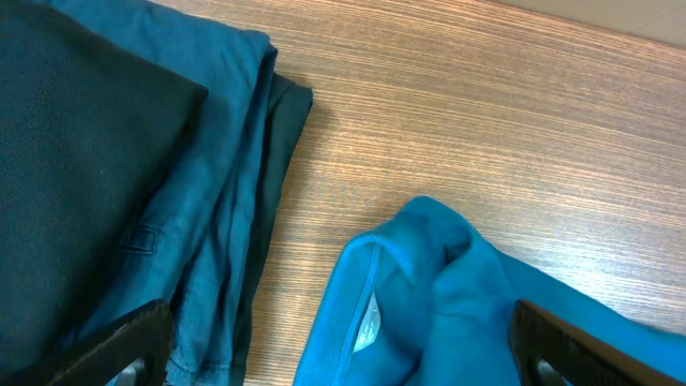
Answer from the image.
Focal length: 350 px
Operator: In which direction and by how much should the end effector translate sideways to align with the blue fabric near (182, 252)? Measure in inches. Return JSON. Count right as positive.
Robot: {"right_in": -3.4}
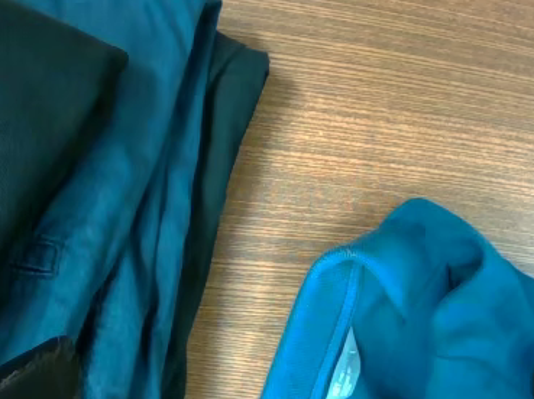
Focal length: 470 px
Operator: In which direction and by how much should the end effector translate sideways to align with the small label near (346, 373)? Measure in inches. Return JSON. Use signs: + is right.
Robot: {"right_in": 0.8}
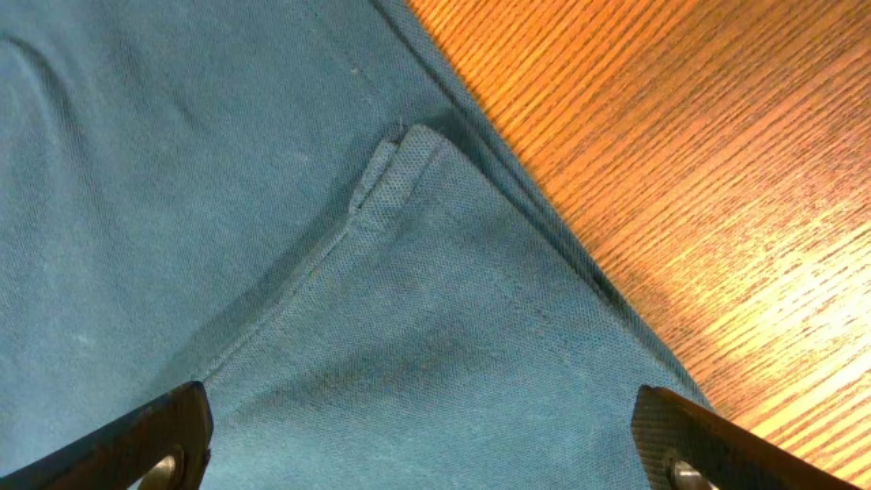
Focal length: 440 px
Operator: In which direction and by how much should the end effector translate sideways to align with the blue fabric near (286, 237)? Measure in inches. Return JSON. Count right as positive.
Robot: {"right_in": -2.2}
